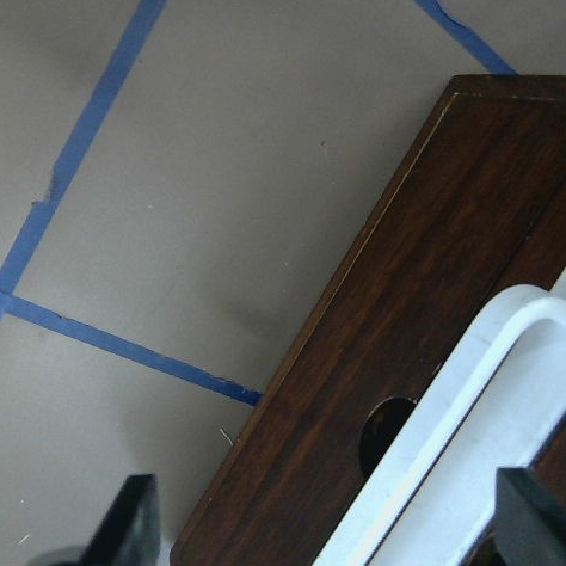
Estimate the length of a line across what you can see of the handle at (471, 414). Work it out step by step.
Physical size ≈ 4.1 cm
Edge pixels: (430, 386), (535, 457)
Apparent size = sqrt((535 - 430)^2 + (457 - 386)^2) = 127 px
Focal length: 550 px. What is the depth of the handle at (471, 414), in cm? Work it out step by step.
Distance from the camera = focal length * physical size / apparent size = 550 * 4.1 / 127 = 17.8 cm
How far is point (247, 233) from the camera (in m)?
0.307
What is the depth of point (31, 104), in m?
0.252
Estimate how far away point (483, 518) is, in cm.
18.1
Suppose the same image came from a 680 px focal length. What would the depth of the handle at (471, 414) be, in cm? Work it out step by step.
Distance from the camera = focal length * physical size / apparent size = 680 * 4.1 / 127 = 22.0 cm
